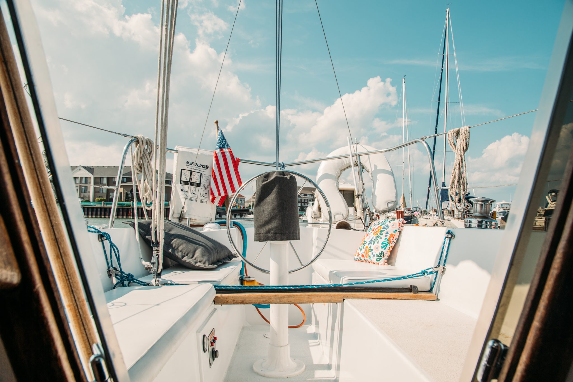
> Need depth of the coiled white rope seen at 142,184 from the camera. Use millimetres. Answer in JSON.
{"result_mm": 1996}
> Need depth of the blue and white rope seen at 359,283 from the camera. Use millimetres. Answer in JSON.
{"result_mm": 2051}
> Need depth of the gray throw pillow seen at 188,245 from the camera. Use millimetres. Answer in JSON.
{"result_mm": 2391}
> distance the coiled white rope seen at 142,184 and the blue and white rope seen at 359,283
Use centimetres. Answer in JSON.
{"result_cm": 124.5}
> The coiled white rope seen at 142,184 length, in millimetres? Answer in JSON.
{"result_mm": 685}
